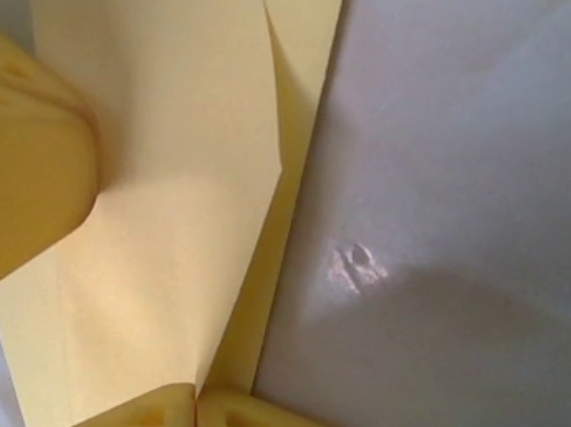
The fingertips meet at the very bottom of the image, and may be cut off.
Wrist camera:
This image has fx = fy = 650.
[request] Tell me how much farther the gripper must advance to line up with the paper @ [158, 100]. Answer in cm.
[reply] About 2.0 cm
[request] For alignment with the paper @ [158, 100], how should the TCP move sideways and vertically in the tool frame (cm)?
[reply] 0.5 cm to the left / 4.1 cm up
